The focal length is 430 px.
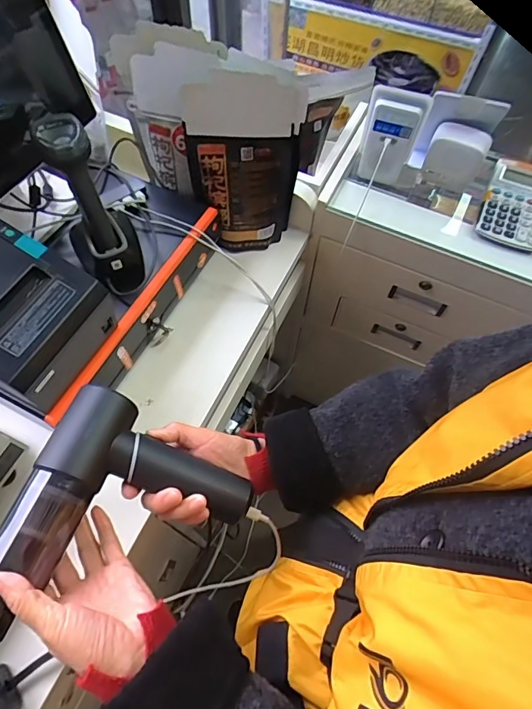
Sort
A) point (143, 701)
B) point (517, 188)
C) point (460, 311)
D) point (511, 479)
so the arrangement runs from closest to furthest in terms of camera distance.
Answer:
1. point (511, 479)
2. point (143, 701)
3. point (517, 188)
4. point (460, 311)

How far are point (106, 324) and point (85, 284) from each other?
7.4cm

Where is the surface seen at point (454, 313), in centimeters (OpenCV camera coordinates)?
(34.3, -7.5, 78.8)

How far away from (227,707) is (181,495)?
0.511 ft

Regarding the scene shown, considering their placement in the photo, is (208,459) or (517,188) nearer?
(208,459)

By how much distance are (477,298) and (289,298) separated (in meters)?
0.352

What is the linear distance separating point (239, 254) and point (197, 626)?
23.11 inches

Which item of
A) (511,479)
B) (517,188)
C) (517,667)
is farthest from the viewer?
(517,188)

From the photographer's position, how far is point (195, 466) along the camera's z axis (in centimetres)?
41.1

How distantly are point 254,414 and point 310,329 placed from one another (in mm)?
316

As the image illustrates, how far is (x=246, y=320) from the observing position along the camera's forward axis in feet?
2.453

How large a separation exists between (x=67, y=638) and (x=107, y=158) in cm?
69.4

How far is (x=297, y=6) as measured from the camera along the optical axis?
5.215 feet

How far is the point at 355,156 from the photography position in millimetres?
757

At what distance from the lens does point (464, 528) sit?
222 mm

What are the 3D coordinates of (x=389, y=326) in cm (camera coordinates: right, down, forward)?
(25.8, -6.0, 90.8)

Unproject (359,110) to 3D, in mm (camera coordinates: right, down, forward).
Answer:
(176, -459, 813)

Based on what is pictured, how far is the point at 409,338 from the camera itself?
90.7 centimetres

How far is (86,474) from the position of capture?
14.26 inches

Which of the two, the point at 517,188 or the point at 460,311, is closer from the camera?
the point at 517,188

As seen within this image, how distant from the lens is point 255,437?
1.532 feet

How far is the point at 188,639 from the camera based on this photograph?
0.302 meters

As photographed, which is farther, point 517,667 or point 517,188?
point 517,188
